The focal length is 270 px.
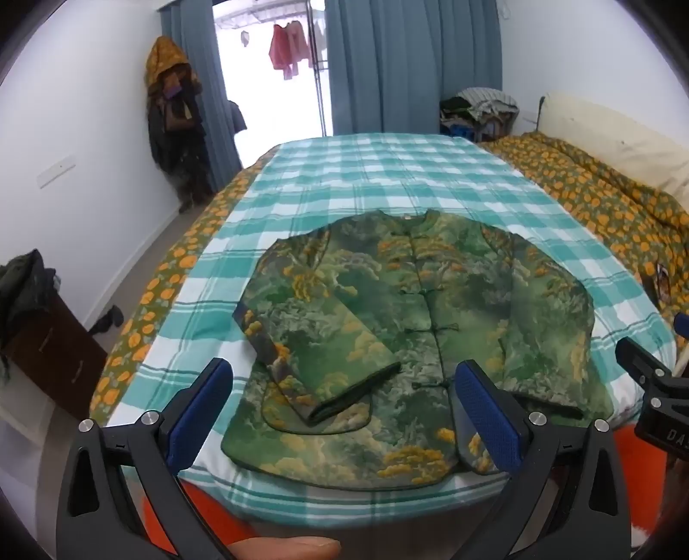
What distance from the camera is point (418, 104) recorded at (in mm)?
1982

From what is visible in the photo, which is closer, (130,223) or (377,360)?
(377,360)

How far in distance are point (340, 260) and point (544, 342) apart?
42.9 centimetres

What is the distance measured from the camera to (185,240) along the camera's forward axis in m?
0.732

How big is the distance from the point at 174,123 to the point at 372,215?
6.755 feet

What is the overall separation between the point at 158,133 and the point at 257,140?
150.4cm

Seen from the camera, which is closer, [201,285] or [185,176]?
[201,285]

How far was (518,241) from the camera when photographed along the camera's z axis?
50.3 centimetres

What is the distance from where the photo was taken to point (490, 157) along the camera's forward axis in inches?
48.70

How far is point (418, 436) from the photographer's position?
27.0 centimetres

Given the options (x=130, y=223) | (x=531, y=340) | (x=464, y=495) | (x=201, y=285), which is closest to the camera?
(x=464, y=495)

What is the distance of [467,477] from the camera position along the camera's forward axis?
24.0 cm

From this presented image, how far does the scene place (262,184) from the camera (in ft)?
3.387

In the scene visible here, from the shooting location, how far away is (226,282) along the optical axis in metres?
0.581

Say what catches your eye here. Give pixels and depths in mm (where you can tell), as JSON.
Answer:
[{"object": "teal checked bedspread", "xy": [387, 172], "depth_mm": 1031}, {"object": "dark cabinet", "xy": [47, 348]}]

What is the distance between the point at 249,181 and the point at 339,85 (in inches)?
66.23

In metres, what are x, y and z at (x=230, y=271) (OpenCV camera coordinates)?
(-0.269, -0.039, 0.611)

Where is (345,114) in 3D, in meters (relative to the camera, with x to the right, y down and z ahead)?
(0.048, -1.647, 2.157)
